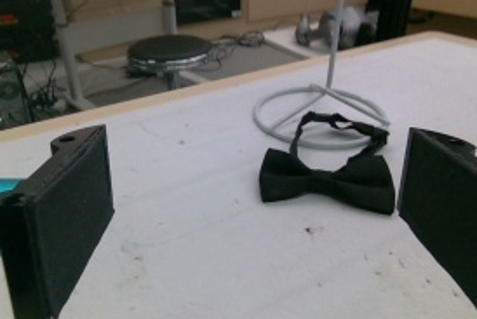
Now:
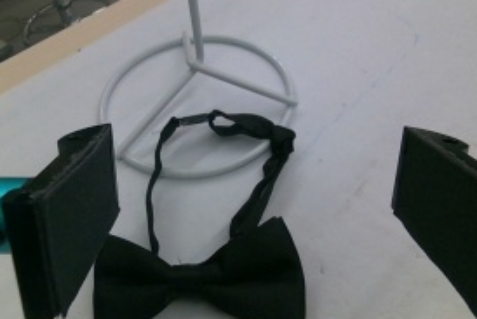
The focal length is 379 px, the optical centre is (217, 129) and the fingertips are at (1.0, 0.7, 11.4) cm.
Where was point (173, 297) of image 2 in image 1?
[309, 187]
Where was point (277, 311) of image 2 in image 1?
[376, 202]
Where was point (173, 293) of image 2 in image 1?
[311, 182]
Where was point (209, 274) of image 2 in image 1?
[335, 175]
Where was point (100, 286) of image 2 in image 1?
[265, 172]
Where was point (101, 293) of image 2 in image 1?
[265, 177]
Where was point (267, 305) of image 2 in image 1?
[370, 197]
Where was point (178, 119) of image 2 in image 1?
[313, 113]
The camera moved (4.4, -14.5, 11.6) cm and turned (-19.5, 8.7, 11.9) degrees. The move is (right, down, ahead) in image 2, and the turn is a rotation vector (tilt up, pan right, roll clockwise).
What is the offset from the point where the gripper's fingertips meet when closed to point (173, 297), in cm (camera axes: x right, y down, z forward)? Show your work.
Match in image 1: (309, 187)
Lens distortion: small
Corrected for the turn = (309, 187) rotated by (19.5, -8.7, -11.9) degrees = (247, 43)
Parallax in y = 43 − 297 = -254 px
Pixels from centre = 43 − 129 = -86 px
Depth = (focal length × move down − pixels from centre × move ahead) / parallax = (379 × (-14.5) − (-86) × 11.6) / (-254) = (-5495.5 − (-997.6)) / (-254) = -4497.9 / (-254) = 17.7 cm
Right of the camera = (x − centre x) × depth / focal length = (173 − 217) × 17.7 / 379 = -2.1 cm
Down from the camera = (y − centre y) × depth / focal length = (297 − 129) × 17.7 / 379 = 7.8 cm
From the fingertips = (right, down, depth) − fingertips = (-2.1, 7.8, 17.7) − (1.0, 0.7, 11.4) = (-3.1, 7.1, 6.3) cm
Would the fingertips close on that exact spot? no
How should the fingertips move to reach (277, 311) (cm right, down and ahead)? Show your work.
Match in image 1: (376, 202)
Lens distortion: small
Corrected for the turn = (376, 202) rotated by (19.5, -8.7, -11.9) degrees = (310, 45)
Parallax in y = 45 − 311 = -266 px
Pixels from centre = 45 − 129 = -84 px
Depth = (focal length × move down − pixels from centre × move ahead) / parallax = (379 × (-14.5) − (-84) × 11.6) / (-266) = (-5495.5 − (-974.4)) / (-266) = -4521.1 / (-266) = 17.0 cm
Right of the camera = (x − centre x) × depth / focal length = (277 − 217) × 17.0 / 379 = 2.7 cm
Down from the camera = (y − centre y) × depth / focal length = (311 − 129) × 17.0 / 379 = 8.2 cm
From the fingertips = (right, down, depth) − fingertips = (2.7, 8.2, 17.0) − (1.0, 0.7, 11.4) = (1.7, 7.5, 5.6) cm
Would the fingertips close on that exact spot? no
